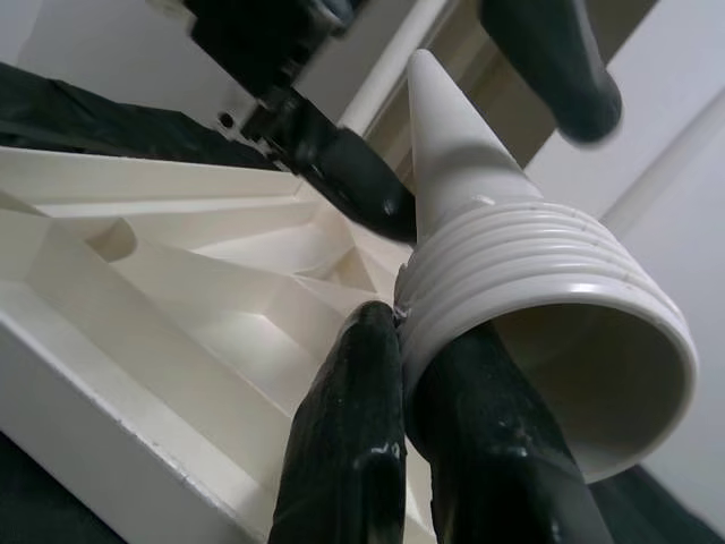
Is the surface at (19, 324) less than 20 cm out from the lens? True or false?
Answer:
true
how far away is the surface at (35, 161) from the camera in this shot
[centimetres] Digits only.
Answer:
19.6
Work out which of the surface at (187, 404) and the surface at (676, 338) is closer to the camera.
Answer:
surface at (676, 338)
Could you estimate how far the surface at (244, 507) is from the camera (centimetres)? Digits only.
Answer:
13.1
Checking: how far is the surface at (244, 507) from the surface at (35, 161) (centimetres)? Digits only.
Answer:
16.9
